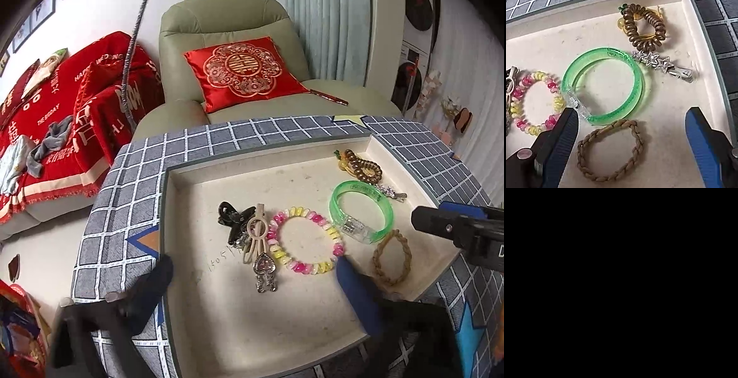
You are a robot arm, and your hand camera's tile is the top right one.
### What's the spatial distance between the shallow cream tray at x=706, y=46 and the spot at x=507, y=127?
Around 217 mm.

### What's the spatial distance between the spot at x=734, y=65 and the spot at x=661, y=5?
Around 110 mm.

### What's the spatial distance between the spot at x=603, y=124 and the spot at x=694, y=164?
Around 82 mm.

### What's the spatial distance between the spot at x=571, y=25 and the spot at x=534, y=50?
Around 57 mm.

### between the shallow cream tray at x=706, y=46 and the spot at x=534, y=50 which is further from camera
The spot at x=534, y=50 is more distant.

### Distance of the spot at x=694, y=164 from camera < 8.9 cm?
No

